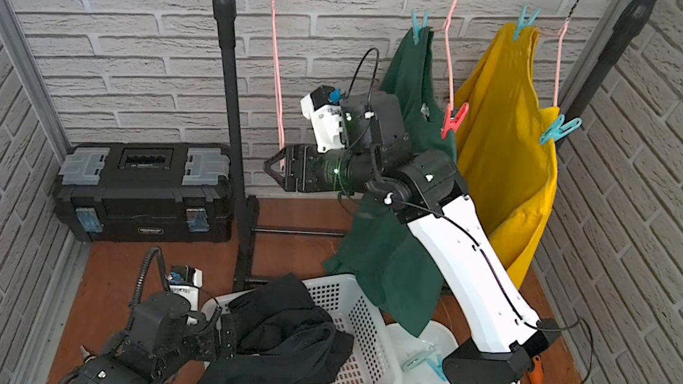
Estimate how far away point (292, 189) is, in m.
0.638
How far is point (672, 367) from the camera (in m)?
0.755
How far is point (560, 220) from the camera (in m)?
1.057
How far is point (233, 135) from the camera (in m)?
0.805
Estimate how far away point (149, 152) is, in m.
1.094
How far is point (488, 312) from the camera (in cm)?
50.0
